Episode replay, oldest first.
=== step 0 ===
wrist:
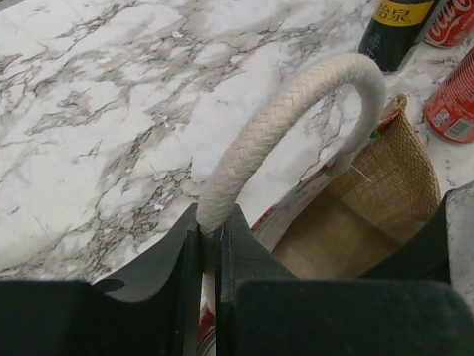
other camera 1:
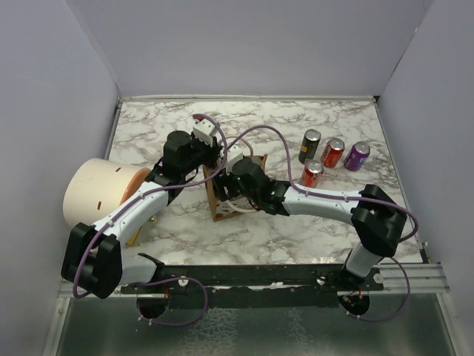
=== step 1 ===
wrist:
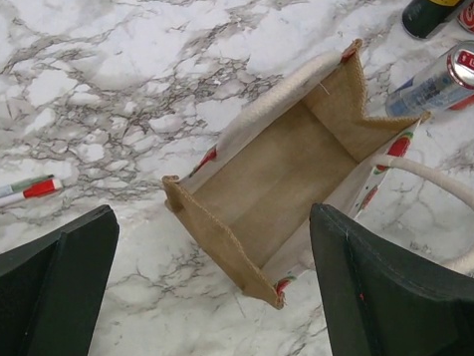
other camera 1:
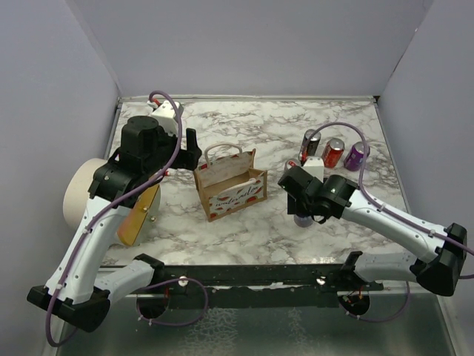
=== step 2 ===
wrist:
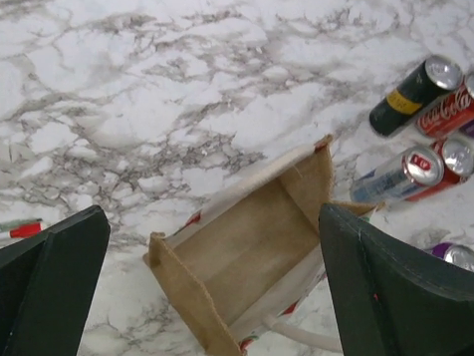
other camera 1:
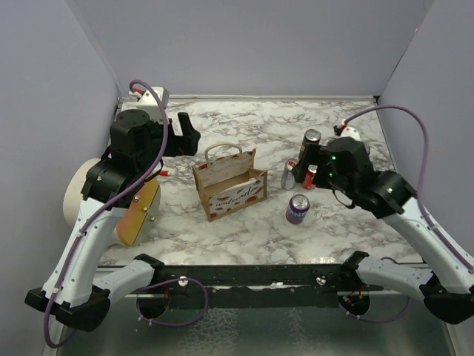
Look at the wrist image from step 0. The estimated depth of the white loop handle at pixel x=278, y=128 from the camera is 96 mm.
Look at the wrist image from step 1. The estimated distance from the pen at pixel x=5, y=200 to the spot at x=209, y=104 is 257 mm.
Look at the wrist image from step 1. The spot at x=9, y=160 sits 438 mm from the camera.
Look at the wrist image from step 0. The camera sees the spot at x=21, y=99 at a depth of 389 mm.
